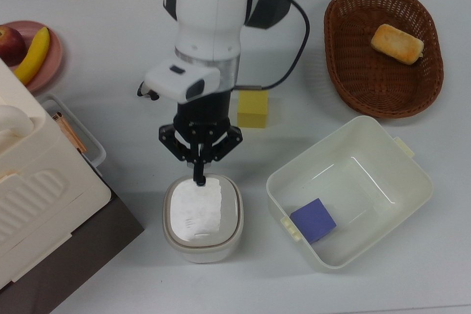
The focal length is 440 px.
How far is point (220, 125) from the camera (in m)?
0.643
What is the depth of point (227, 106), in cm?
61.4
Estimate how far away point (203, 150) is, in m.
0.657
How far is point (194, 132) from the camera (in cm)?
63.2
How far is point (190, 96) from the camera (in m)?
0.541
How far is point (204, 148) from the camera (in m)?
0.654
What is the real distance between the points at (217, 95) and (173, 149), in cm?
12.1
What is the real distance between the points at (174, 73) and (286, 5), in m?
0.200
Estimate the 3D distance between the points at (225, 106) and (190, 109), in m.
0.050
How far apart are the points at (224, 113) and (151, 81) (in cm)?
11.7
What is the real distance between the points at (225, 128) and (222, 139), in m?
0.039
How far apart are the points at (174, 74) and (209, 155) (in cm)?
17.2
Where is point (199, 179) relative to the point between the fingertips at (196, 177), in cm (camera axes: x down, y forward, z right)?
0.2, -1.2, 0.5
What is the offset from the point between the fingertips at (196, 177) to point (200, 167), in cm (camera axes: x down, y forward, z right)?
-1.9, -2.6, 0.9
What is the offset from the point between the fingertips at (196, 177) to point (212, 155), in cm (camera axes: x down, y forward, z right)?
-3.8, -3.0, 2.8
